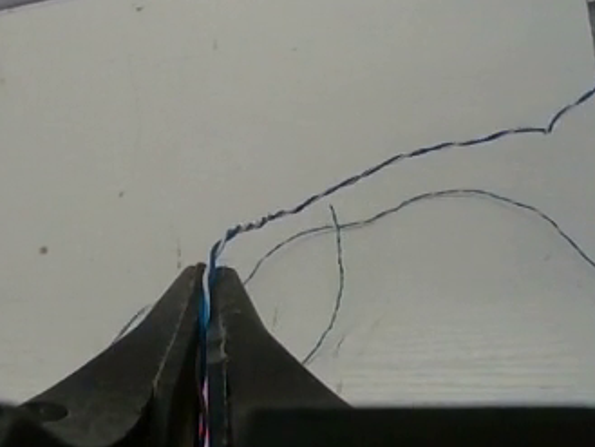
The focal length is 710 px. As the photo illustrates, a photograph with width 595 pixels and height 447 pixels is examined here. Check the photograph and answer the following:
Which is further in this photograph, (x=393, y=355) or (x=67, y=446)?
(x=393, y=355)

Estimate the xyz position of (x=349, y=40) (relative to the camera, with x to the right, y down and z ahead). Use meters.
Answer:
(0.036, -0.130, 0.503)

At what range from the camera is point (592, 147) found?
0.439 m

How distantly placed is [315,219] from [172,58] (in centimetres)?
17.7

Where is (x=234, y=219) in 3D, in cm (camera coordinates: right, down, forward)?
(-4.4, -0.3, 48.7)

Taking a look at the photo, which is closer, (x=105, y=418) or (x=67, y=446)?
(x=67, y=446)

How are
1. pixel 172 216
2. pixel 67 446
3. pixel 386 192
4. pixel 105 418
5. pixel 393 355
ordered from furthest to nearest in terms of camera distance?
pixel 172 216 → pixel 386 192 → pixel 393 355 → pixel 105 418 → pixel 67 446

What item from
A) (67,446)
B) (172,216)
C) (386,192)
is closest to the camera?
(67,446)

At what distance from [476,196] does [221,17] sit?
0.778 ft

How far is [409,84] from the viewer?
0.482 metres

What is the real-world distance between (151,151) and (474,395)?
11.00 inches

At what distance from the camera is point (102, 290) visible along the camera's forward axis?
49.9 cm

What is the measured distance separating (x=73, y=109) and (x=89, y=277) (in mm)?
141

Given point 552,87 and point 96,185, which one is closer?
point 552,87

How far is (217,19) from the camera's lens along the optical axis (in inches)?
21.16

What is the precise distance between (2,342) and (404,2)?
1.247 ft

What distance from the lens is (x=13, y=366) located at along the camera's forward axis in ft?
1.644

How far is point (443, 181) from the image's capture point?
1.499 ft

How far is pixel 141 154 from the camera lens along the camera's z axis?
20.54 inches

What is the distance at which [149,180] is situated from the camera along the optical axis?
0.514 meters

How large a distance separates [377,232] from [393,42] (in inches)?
5.36

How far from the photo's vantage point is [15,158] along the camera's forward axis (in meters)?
0.553

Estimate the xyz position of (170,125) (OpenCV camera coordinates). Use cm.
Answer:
(-9.5, -7.3, 52.2)
